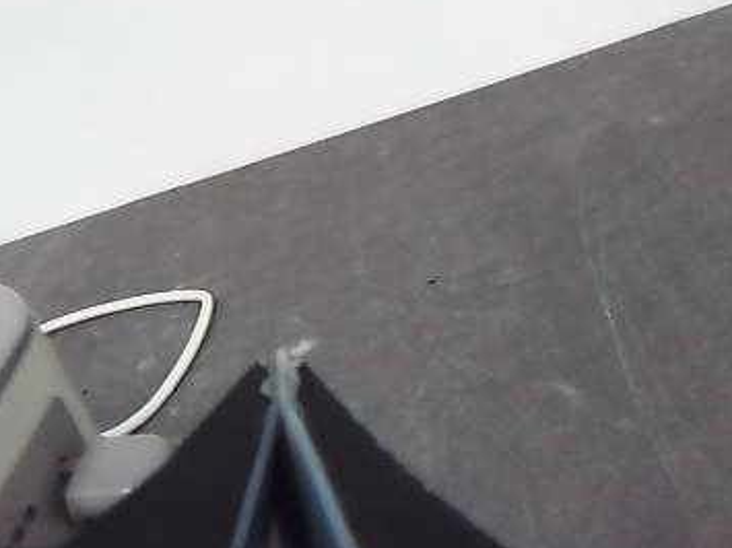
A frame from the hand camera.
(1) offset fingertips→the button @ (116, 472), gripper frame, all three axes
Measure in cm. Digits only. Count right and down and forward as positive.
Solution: -5.3, 10.3, 11.4
